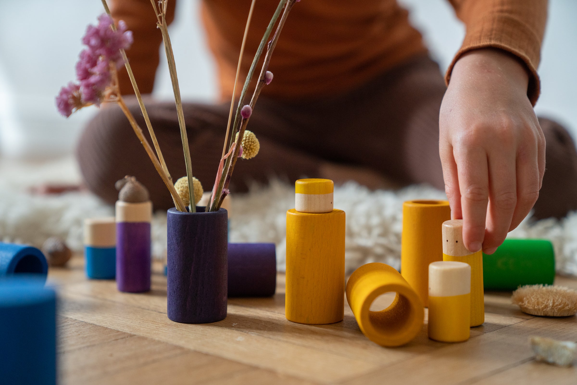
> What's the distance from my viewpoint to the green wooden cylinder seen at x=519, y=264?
Around 59 cm.
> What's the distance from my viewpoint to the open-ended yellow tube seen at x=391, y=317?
Around 49 cm.
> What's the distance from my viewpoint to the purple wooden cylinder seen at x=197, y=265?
Around 50 cm.
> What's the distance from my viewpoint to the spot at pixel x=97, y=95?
Around 43 cm.
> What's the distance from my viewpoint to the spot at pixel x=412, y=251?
Around 55 cm.
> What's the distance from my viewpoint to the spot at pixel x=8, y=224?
Around 77 cm.
